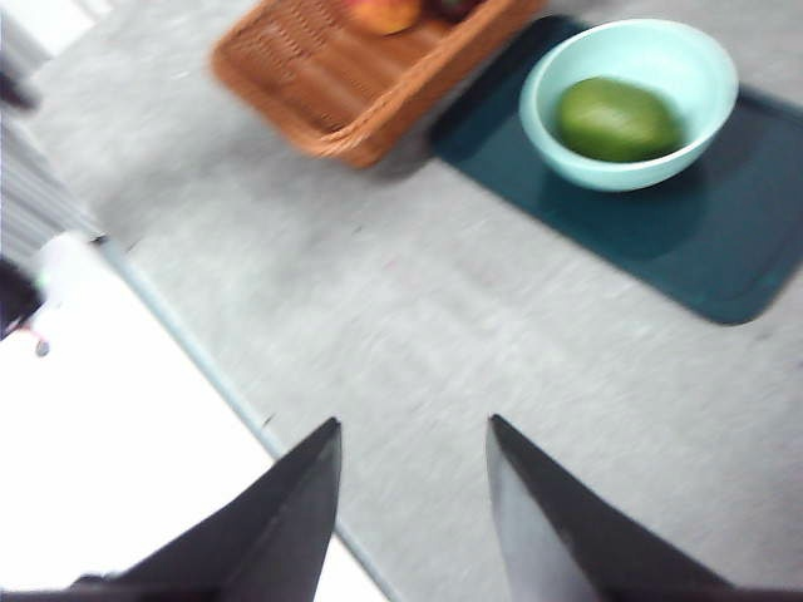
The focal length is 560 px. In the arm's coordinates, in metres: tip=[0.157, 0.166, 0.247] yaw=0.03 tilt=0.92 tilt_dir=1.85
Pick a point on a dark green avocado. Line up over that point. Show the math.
Dark green avocado: at (615, 118)
Going straight down, the gripper lands at: (536, 547)
Error right in the picture ≈ 0.080 m
Error up in the picture ≈ 0.237 m
Picture right, in the arm's axes = (cos(yaw), sin(yaw)) = (cos(0.03), sin(0.03)) = (1.000, 0.030)
Picture up, in the arm's axes = (-sin(yaw), cos(yaw)) = (-0.030, 1.000)
Move = error right · picture right + error up · picture up = 0.080 · (1.000, 0.030) + 0.237 · (-0.030, 1.000) = (0.073, 0.239) m
Goal = tip + move = (0.157, 0.166) + (0.073, 0.239) = (0.230, 0.405) m
Distance to move = √(0.073² + 0.239²) = 0.250 m
Lined up before the move (within 0.02 m)? 0.250 ≥ 0.02, so no
